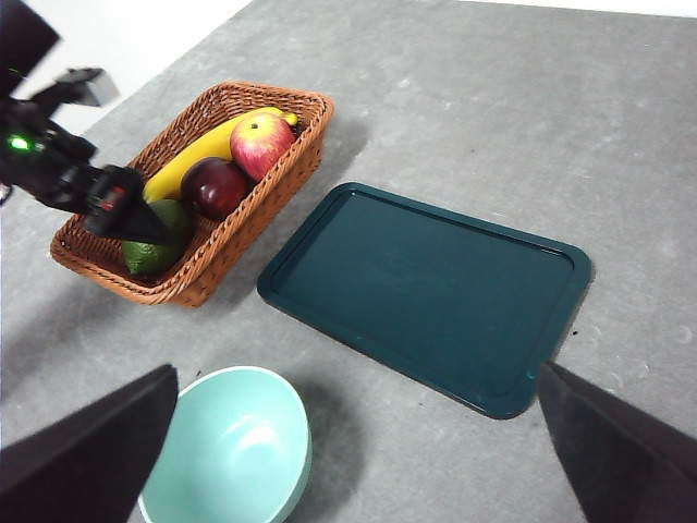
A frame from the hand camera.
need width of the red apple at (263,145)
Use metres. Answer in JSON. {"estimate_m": 0.067}
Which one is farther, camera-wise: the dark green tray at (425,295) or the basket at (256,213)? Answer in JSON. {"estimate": "basket"}
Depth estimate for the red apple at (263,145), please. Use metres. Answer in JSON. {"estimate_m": 0.499}
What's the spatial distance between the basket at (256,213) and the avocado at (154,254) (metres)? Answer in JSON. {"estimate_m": 0.105}
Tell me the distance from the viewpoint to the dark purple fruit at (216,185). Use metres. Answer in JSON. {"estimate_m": 0.490}
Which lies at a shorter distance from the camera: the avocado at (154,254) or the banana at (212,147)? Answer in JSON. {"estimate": "avocado"}
